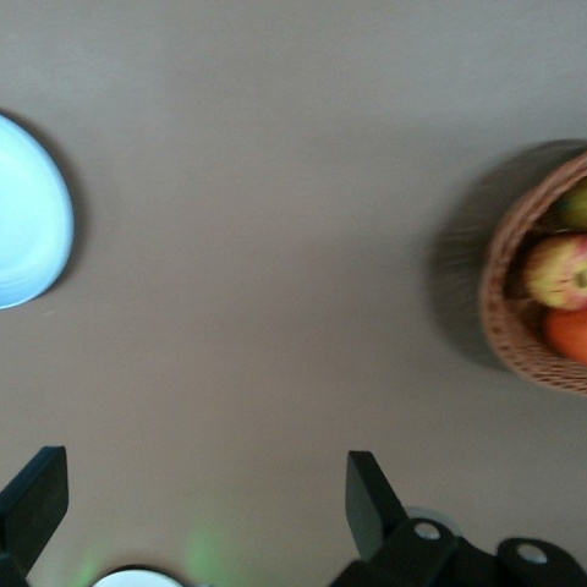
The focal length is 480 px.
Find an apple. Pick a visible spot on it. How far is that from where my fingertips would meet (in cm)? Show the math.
Where the fingertips would meet: at (207, 477), depth ~ 16.4 cm
Apple: at (571, 270), depth ~ 40.3 cm
Forward = object depth - fingertip depth = 40.3 - 16.4 = 23.9 cm
Right of the fingertips ~ 29.7 cm
Down from the fingertips ~ -8.6 cm
Straight-line distance = sqrt(forward**2 + right**2 + down**2) = sqrt(23.9**2 + 29.7**2 + (-8.6)**2) = 39.1 cm
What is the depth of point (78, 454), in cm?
58.4
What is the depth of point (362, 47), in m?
0.410
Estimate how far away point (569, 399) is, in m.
0.537
